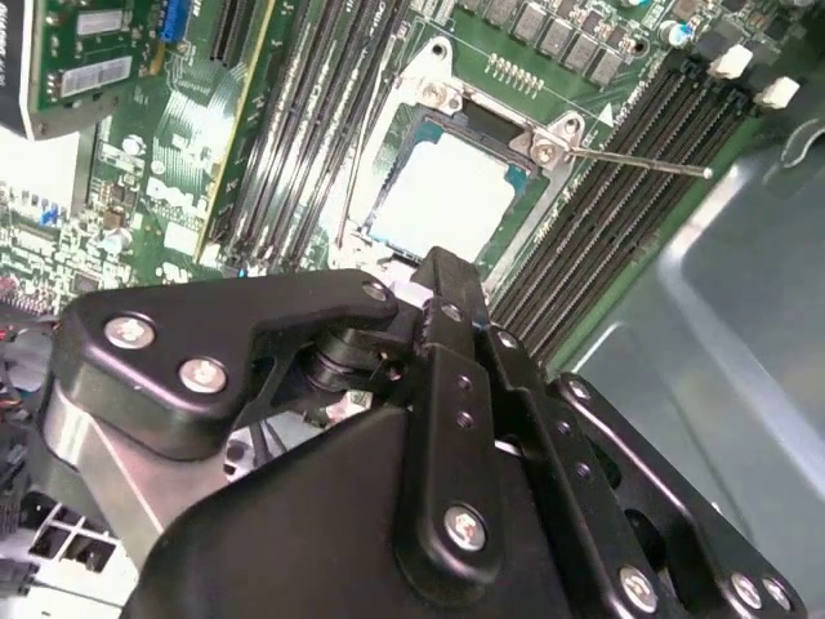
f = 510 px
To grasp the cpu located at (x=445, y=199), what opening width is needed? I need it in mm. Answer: About 45 millimeters
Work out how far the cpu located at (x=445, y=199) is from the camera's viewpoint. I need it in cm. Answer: About 20.1 centimeters
